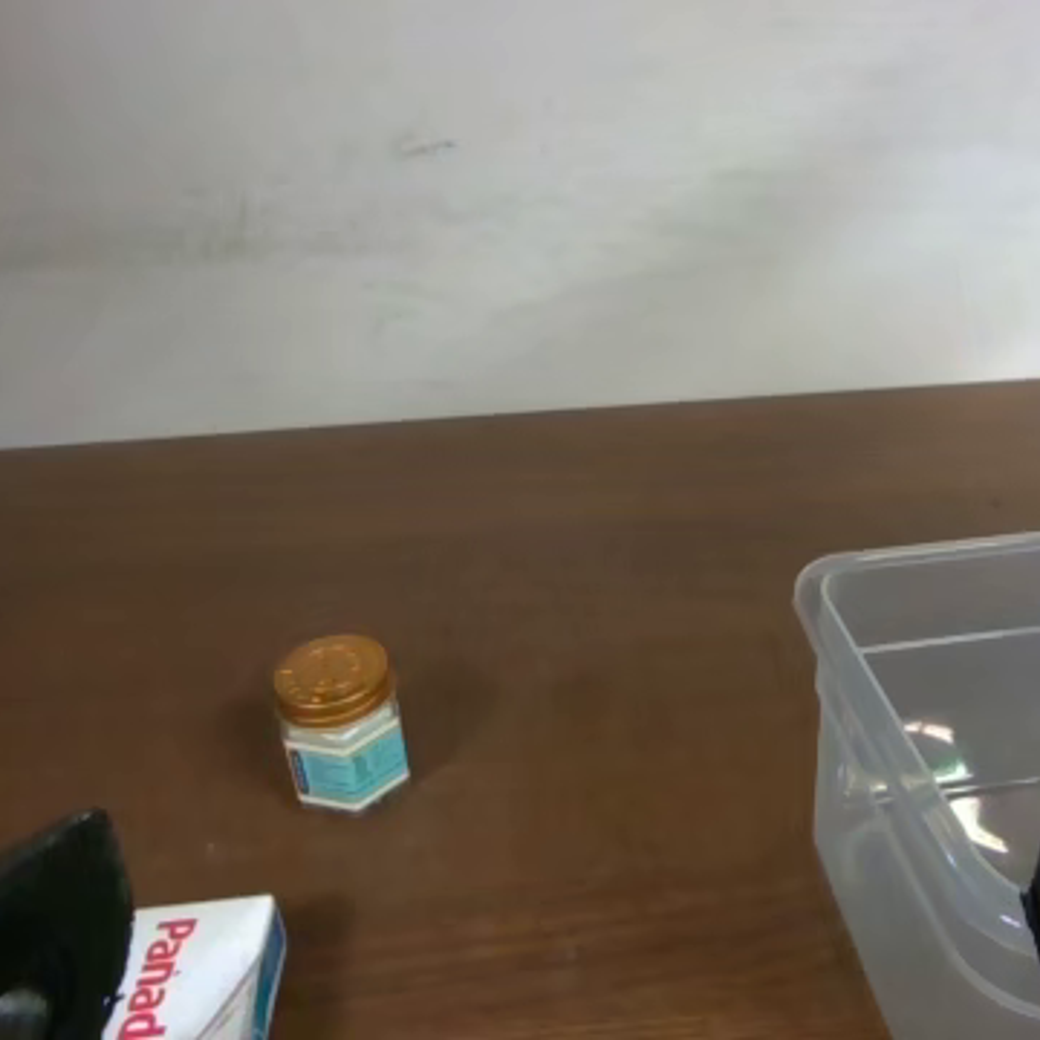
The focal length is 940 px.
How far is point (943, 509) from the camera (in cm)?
49.5
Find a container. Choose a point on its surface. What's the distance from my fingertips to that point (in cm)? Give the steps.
Where the fingertips would meet: at (579, 853), depth ~ 9.5 cm
Container: at (333, 680), depth ~ 30.8 cm
Ahead = object depth - fingertip depth = 30.8 - 9.5 = 21.3 cm
Right of the fingertips ~ -8.3 cm
Down from the fingertips ~ 1.8 cm
Straight-line distance = sqrt(ahead**2 + right**2 + down**2) = sqrt(21.3**2 + (-8.3)**2 + 1.8**2) = 22.9 cm
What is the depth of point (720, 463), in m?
0.552
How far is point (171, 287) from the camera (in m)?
0.570
